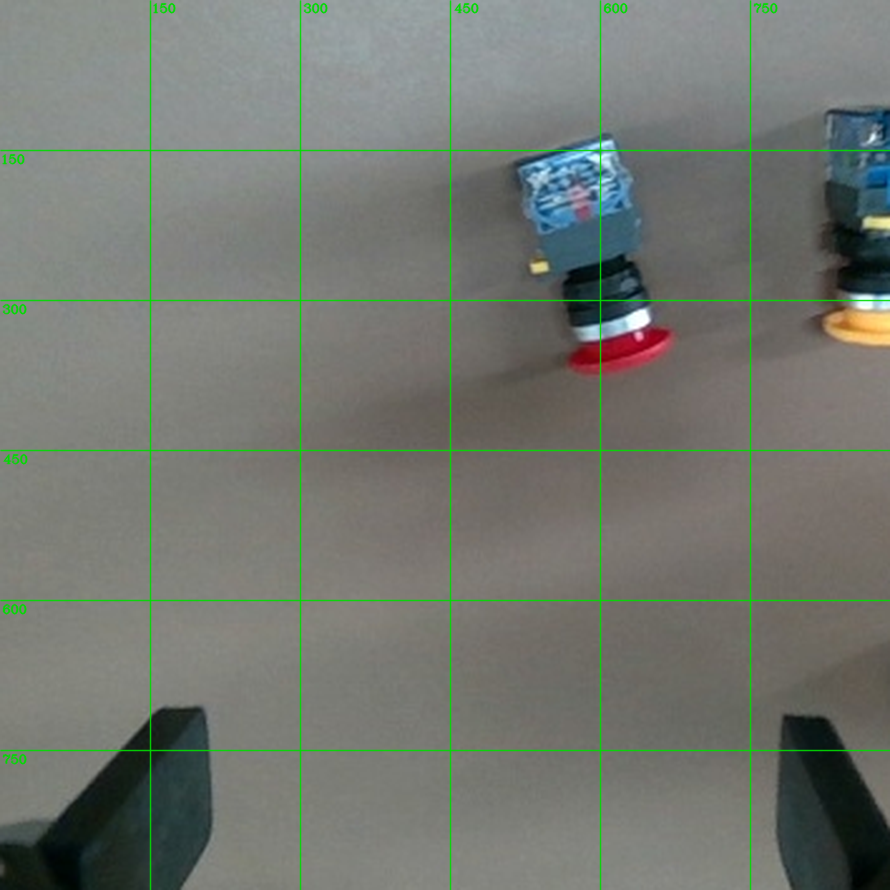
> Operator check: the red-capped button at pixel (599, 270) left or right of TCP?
right
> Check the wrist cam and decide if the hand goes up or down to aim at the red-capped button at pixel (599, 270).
up
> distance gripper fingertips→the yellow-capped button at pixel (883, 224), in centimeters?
22.8 cm
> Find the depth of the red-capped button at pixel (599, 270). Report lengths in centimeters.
33.6 cm
